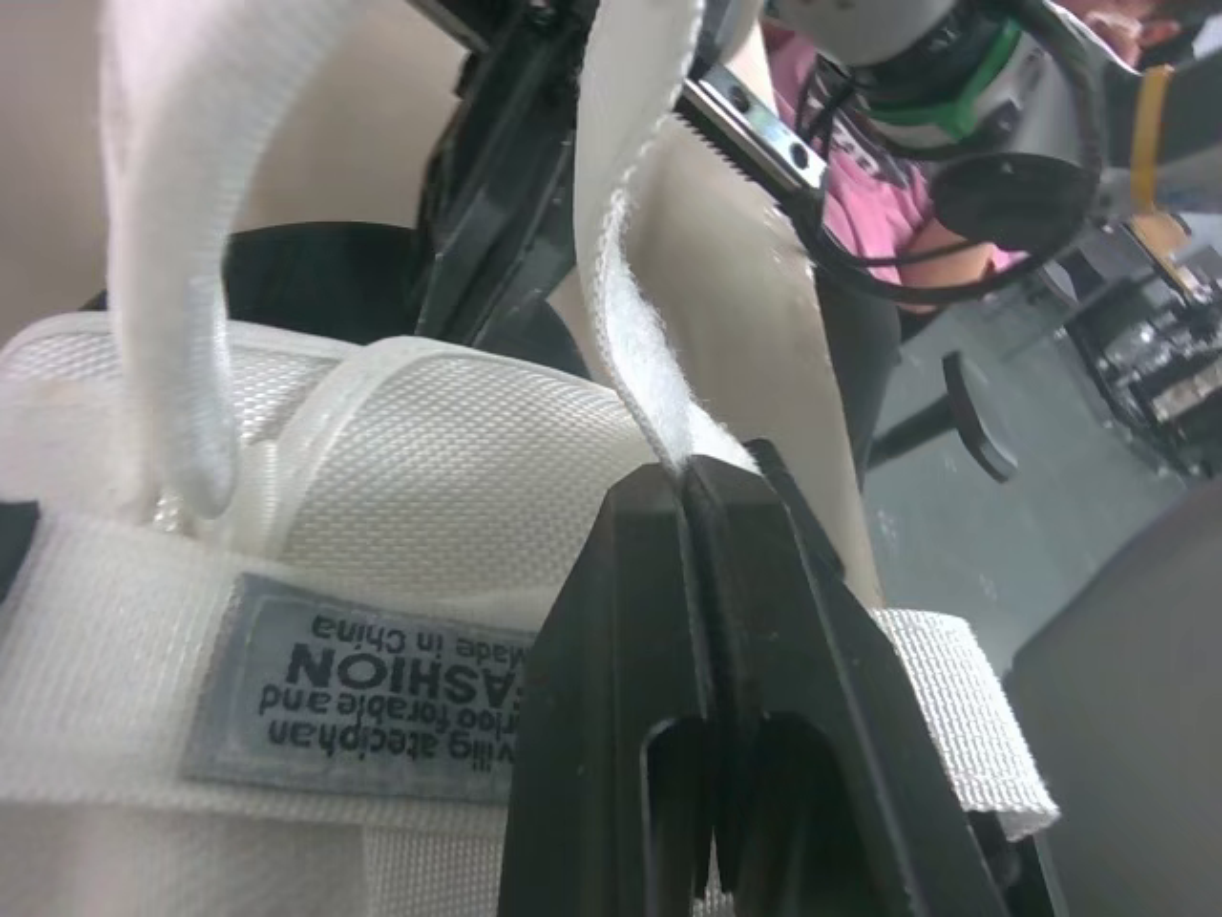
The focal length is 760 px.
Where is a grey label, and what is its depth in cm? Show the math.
Pixel: (333, 696)
Opposite edges: (344, 791), (371, 608)
Size in the image = sqrt((371 - 344)**2 + (791 - 608)**2) = 185 px
Actual size ~ 1.9 cm
Depth = focal length * actual size / size in the image = 760 * 1.9 / 185 = 7.8 cm
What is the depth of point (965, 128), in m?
0.266
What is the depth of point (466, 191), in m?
0.131
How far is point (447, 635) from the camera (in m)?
0.087
